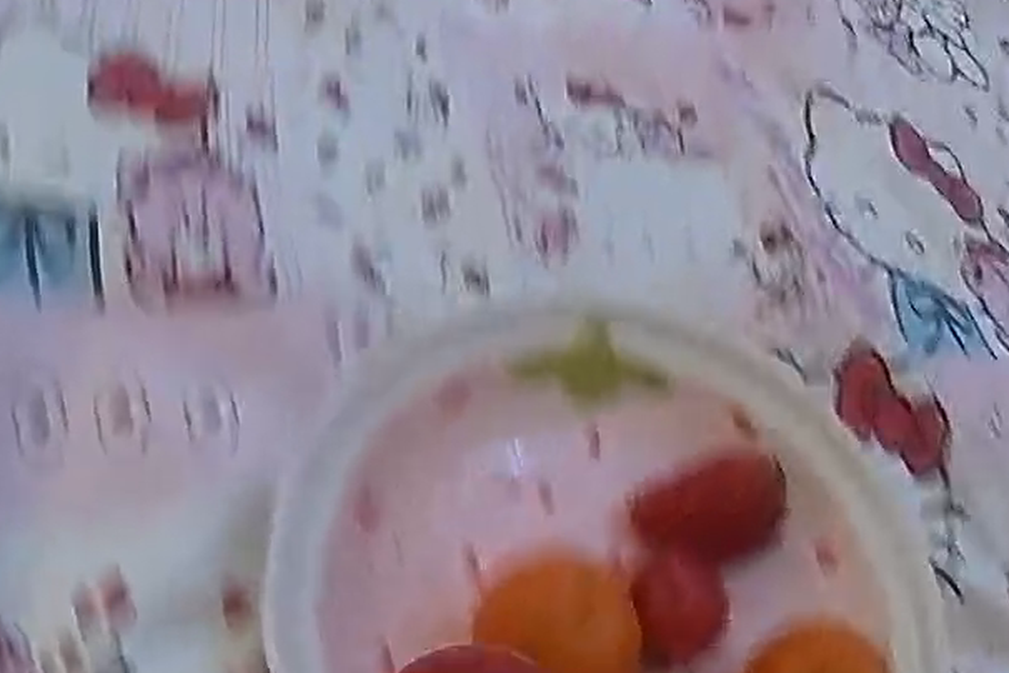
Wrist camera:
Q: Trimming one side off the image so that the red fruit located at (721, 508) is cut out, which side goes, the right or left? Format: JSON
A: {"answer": "right"}
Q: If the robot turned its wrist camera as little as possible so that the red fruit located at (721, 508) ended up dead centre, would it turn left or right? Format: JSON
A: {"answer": "right"}
